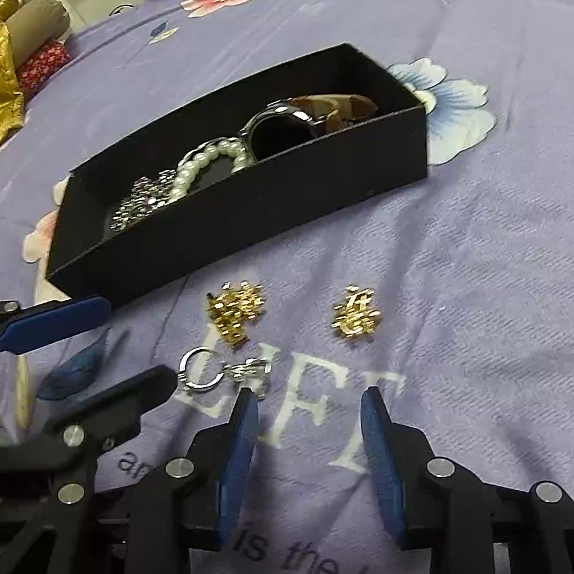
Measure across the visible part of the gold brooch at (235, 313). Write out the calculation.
Real size ≈ 2.6 cm
Opposite edges: (213, 325), (264, 298)
Size in pixels = √((264 − 213)² + (325 − 298)²) = 58 px
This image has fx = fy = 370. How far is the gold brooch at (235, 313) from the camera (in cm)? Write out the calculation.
Distance from the camera = focal length × real size / size in pixels = 370 × 2.6 / 58 = 16.6 cm
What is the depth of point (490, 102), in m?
0.179
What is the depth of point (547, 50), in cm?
18.8
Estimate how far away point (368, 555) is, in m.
0.101
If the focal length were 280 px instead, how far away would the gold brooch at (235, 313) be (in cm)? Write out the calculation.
Distance from the camera = focal length × real size / size in pixels = 280 × 2.6 / 58 = 12.6 cm
